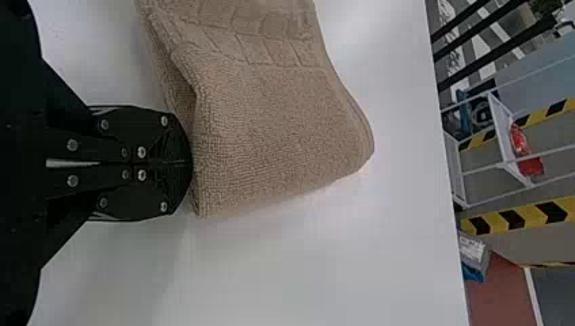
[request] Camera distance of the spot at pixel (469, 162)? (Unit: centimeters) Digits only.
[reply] 210.8
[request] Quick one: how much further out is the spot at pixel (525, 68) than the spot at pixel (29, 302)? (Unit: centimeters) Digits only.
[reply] 199.9
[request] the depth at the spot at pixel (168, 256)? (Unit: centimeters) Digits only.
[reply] 18.0
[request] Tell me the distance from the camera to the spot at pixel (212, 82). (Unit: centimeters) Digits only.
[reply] 20.7
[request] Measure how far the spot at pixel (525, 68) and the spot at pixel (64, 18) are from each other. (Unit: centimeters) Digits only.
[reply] 269.9
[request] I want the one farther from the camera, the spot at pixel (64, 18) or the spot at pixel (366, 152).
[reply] spot at pixel (366, 152)
